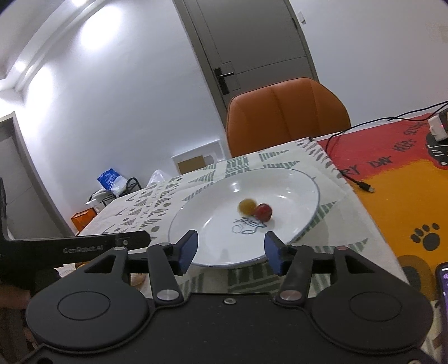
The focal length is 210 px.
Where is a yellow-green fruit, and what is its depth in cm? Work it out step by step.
Location: (248, 206)
Edge pixels: (244, 215), (249, 198)
Apparent size = sqrt((249 - 244)^2 + (215 - 198)^2) = 18 px
Actual size: about 2.4 cm
Depth = focal length * actual size / apparent size = 210 * 2.4 / 18 = 28.0 cm
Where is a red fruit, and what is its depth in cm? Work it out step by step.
Location: (263, 211)
Edge pixels: (259, 220), (267, 204)
Apparent size = sqrt((267 - 259)^2 + (220 - 204)^2) = 18 px
Actual size: about 2.3 cm
Depth = focal length * actual size / apparent size = 210 * 2.3 / 18 = 26.8 cm
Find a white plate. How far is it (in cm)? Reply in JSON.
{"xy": [231, 238], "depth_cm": 27.4}
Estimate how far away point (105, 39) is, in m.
1.35
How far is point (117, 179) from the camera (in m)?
1.86
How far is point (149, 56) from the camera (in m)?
1.45
